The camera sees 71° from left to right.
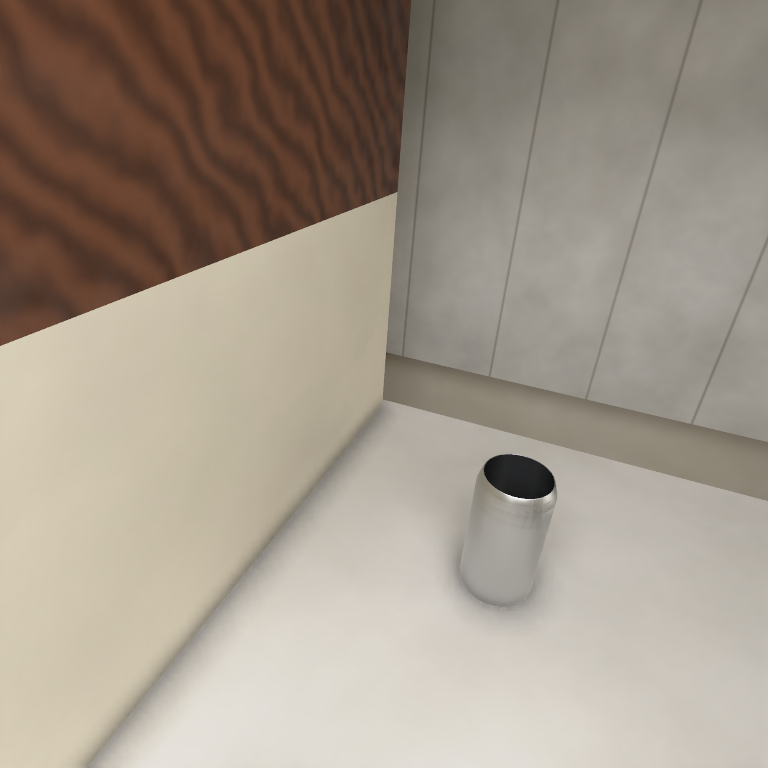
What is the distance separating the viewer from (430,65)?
0.939 meters

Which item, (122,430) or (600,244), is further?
(600,244)

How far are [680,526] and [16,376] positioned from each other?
78.4 cm

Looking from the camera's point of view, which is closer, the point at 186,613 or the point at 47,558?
the point at 47,558

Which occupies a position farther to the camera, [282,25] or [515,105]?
[515,105]

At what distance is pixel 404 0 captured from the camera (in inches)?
25.88

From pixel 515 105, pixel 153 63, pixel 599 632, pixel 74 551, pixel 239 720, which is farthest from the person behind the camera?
pixel 515 105

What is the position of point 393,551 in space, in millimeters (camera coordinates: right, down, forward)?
(12, 209, 667)

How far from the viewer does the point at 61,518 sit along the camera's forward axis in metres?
0.357

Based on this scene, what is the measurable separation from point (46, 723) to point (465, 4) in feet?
3.513

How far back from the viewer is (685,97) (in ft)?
2.707

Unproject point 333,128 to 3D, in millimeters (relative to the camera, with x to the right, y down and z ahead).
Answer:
(-54, -273, 570)

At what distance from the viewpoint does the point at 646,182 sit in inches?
35.16

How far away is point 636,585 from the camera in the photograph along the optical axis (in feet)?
2.115

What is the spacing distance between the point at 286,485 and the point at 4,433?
39.2cm

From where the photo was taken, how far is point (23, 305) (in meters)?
0.297

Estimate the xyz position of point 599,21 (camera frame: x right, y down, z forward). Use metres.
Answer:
(0.332, -0.559, 0.824)

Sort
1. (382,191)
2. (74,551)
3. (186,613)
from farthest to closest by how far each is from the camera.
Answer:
(382,191) > (186,613) > (74,551)

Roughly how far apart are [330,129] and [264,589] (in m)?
0.510

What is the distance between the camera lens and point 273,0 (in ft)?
1.416

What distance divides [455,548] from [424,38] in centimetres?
84.4

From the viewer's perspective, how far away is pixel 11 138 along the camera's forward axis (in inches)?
10.66

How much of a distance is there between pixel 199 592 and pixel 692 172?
0.937m
